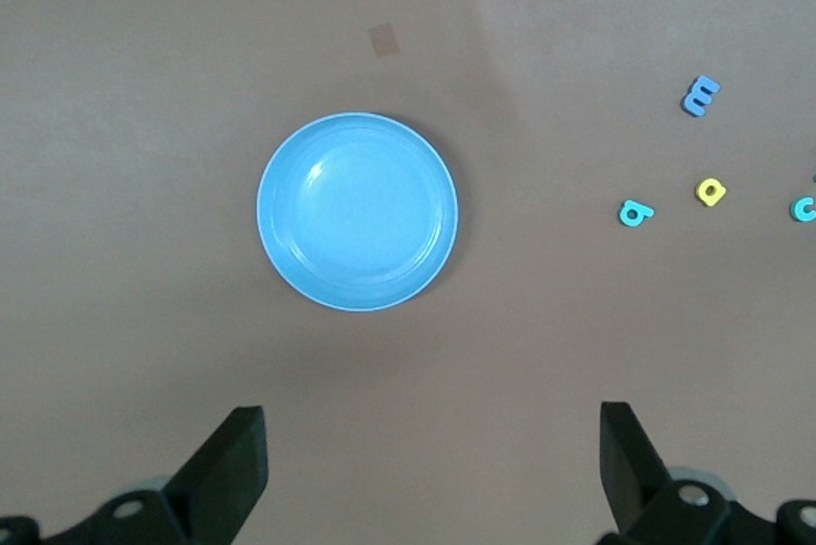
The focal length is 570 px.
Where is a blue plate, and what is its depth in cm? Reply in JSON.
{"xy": [358, 200], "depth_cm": 57.5}
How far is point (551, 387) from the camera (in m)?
0.607
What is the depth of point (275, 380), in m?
0.603
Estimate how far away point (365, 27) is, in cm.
55.8
